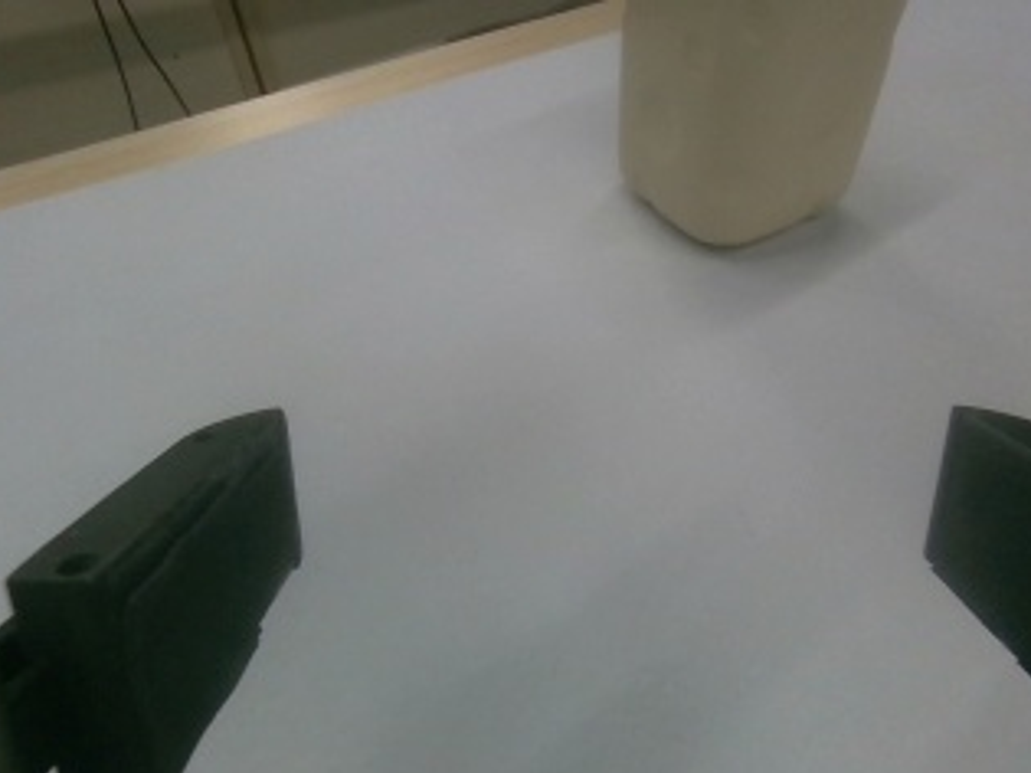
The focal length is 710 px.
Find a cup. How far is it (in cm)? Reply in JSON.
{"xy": [754, 106], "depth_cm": 24.0}
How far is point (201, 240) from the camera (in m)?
0.312
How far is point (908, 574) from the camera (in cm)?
19.1
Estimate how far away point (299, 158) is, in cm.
35.8
